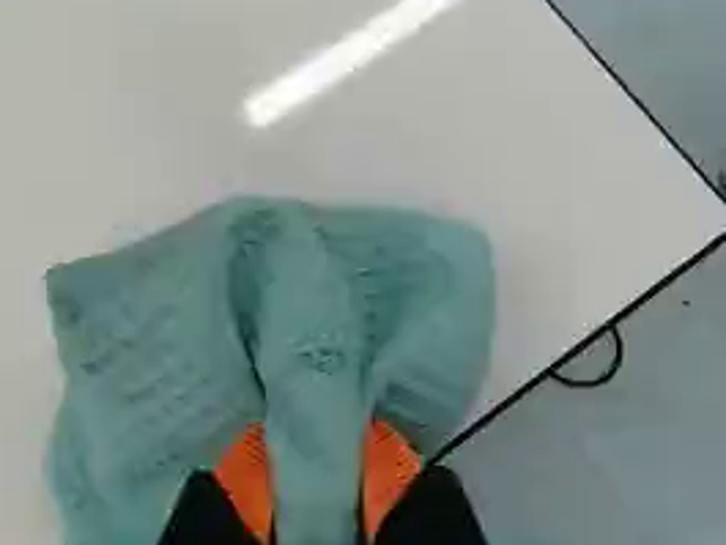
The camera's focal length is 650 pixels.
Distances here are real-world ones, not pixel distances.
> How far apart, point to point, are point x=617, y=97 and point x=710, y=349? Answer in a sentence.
A string stretched from point x=617, y=97 to point x=710, y=349 would measure 930 mm.
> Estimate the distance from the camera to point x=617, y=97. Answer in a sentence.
In camera coordinates, point x=617, y=97 has a depth of 271 mm.
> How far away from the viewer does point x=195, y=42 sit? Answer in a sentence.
Point x=195, y=42 has a depth from the camera of 266 mm.
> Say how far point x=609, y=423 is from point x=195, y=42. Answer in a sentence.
The actual distance between point x=609, y=423 and point x=195, y=42 is close to 937 mm.
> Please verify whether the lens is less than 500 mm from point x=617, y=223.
Yes
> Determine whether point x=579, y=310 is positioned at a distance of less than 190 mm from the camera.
No
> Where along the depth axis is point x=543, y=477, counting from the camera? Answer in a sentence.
Point x=543, y=477 appears at a camera distance of 996 mm.
